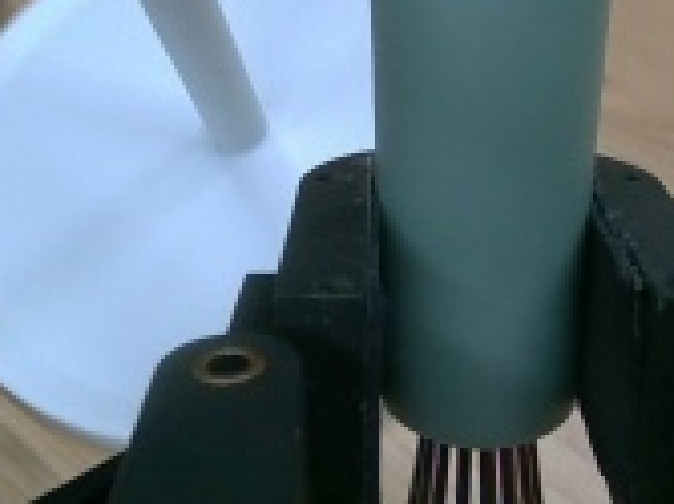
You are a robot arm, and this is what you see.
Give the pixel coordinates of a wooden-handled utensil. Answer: Not in the image
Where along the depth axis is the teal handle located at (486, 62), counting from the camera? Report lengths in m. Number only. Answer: 0.075
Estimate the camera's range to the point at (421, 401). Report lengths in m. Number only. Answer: 0.094
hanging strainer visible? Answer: No
